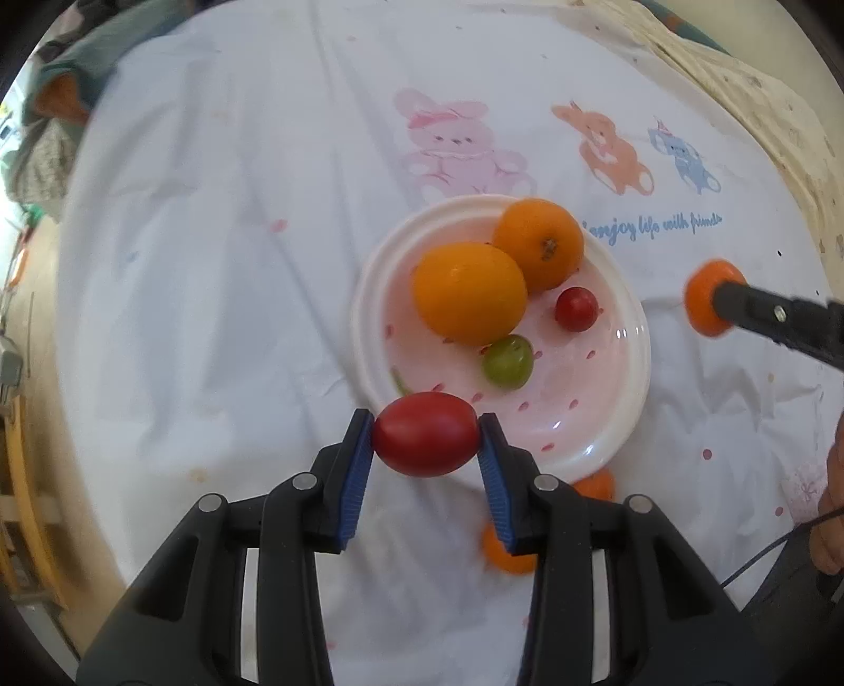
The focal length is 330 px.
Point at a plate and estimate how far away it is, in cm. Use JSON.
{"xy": [631, 338], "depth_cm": 19.7}
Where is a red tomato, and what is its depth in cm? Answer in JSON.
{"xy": [426, 434], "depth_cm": 10.4}
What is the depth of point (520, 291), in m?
0.170
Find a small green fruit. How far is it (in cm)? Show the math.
Position in the image: (508, 362)
Endpoints: (507, 336), (507, 389)
Apparent size = 389 − 336 = 53 px
Real size ≈ 3.1 cm
Depth = focal length × real size ÷ apparent size = 330 × 3.1 ÷ 53 = 19.3 cm
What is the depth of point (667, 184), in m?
0.261
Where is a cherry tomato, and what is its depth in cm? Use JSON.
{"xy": [576, 309], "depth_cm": 19.3}
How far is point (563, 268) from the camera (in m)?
0.187
